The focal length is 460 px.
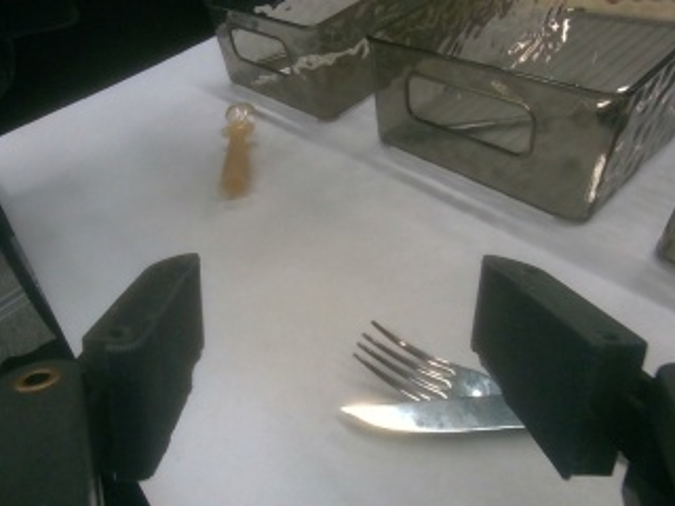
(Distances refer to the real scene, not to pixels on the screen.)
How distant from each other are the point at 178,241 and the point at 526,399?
0.251m

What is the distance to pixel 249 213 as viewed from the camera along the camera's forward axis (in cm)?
30.3

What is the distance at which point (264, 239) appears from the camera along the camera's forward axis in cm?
28.4

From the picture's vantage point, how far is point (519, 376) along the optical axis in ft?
0.291

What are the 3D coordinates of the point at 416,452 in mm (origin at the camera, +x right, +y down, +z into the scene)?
(31, 79, 185)

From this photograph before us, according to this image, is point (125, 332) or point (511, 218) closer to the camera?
point (125, 332)

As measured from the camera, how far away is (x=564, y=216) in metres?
0.257

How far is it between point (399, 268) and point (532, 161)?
0.089 metres

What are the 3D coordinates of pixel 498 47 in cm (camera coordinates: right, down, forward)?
(13.2, -17.0, 38.9)

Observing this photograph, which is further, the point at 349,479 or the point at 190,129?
the point at 190,129

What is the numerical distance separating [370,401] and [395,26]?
235 millimetres

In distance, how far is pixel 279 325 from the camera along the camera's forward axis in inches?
9.29

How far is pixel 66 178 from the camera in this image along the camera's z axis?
14.53 inches

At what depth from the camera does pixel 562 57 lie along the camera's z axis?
14.94 inches

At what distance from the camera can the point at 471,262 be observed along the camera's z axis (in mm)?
250

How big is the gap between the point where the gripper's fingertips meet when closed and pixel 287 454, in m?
0.111

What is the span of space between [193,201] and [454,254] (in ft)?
0.602

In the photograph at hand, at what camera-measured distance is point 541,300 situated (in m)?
0.083

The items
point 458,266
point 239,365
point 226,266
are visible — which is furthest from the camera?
point 226,266

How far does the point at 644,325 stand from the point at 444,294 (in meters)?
0.085

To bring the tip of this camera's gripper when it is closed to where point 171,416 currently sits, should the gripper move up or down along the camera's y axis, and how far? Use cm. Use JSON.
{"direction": "down", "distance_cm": 2.2}

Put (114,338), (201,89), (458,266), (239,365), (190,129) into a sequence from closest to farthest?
(114,338) → (239,365) → (458,266) → (190,129) → (201,89)

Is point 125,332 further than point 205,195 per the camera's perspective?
No

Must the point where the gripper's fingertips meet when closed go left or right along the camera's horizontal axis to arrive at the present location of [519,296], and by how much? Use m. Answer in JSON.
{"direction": "right", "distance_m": 0.035}

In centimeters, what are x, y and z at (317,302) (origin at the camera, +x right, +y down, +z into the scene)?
(-1.1, 2.6, 24.4)

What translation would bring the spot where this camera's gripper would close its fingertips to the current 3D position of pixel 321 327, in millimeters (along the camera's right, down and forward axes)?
(-7, 31, 119)
